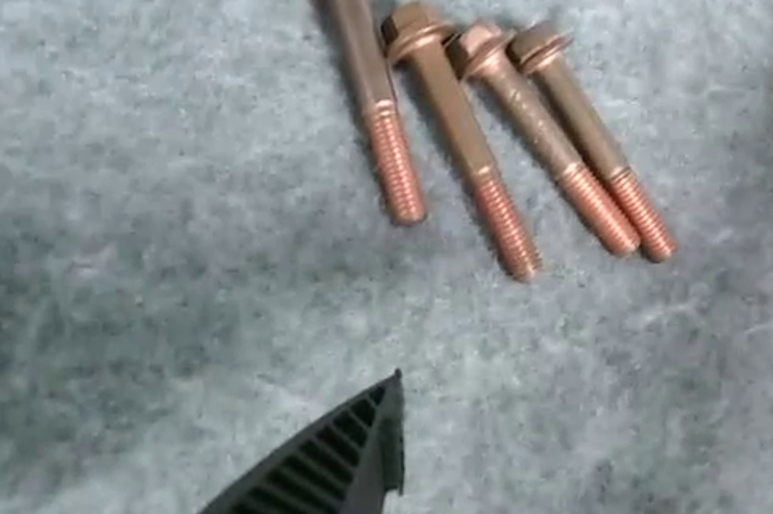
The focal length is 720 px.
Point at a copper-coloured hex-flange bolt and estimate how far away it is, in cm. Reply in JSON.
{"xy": [535, 48], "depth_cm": 19.7}
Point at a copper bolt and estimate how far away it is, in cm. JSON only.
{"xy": [478, 56], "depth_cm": 18.9}
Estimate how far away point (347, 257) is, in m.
0.174
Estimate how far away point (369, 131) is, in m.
0.180
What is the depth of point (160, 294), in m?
0.155
